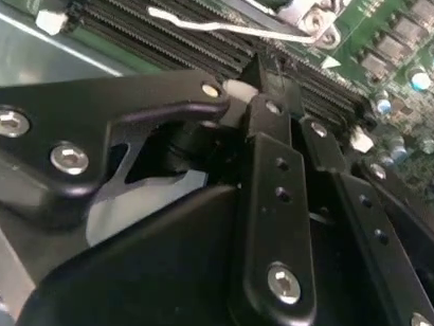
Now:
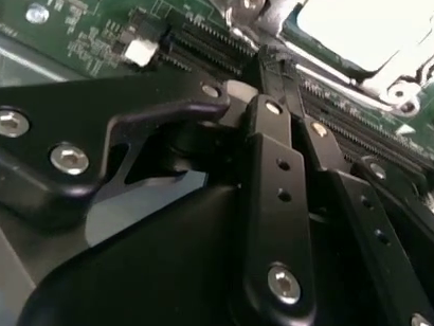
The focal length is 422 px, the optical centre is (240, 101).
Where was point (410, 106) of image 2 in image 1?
[331, 38]
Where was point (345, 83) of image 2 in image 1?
[263, 12]
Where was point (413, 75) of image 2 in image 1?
[327, 4]
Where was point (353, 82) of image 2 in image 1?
[269, 11]
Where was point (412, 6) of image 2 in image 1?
out of view
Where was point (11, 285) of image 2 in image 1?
on the gripper
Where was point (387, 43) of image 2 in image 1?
out of view
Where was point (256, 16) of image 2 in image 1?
out of view
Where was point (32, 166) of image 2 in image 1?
on the gripper
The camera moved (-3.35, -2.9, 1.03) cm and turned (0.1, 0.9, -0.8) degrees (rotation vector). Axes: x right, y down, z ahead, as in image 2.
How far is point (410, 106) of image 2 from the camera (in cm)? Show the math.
Match in image 1: (331, 38)
Lens distortion: small
Corrected for the turn = (331, 38) rotated by (-0.1, -0.9, 0.8) degrees = (325, 40)
Parallax in x = 325 - 410 = -85 px
Pixels from centre = 325 - 240 = 85 px
Depth = (focal length × move right - pixels from centre × move ahead) / parallax = (422 × (-3.35) - 85 × 1.03) / (-85) = (-1413.7 - 87.55) / (-85) = -1501.25 / (-85) = 17.7 cm
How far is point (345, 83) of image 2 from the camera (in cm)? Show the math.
Match in image 1: (263, 12)
Lens distortion: small
Corrected for the turn = (263, 12) rotated by (-0.1, -0.9, 0.8) degrees = (258, 13)
Parallax in x = 258 - 345 = -87 px
Pixels from centre = 258 - 240 = 18 px
Depth = (focal length × move right - pixels from centre × move ahead) / parallax = (422 × (-3.35) - 18 × 1.03) / (-87) = (-1413.7 - 18.54) / (-87) = -1432.24 / (-87) = 16.5 cm
